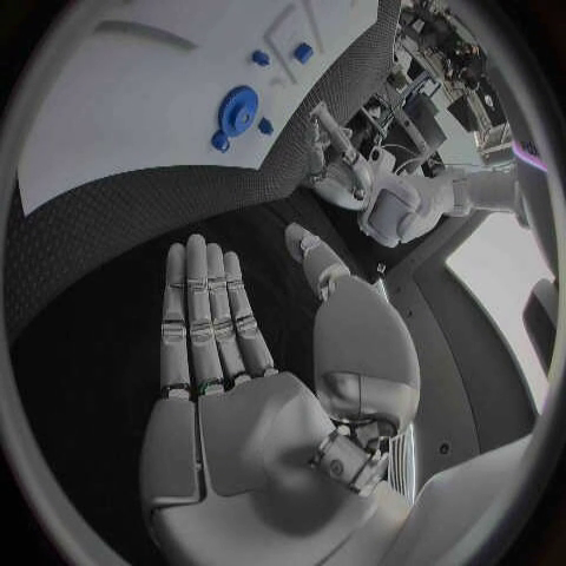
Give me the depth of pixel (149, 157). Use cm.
12.4 centimetres

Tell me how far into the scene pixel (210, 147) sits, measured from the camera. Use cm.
18.8 centimetres

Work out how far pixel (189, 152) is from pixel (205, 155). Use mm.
30 millimetres

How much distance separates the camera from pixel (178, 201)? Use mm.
215 millimetres

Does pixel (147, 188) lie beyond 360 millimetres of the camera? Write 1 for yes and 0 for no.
0

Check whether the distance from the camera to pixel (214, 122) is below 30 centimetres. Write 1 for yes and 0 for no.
1

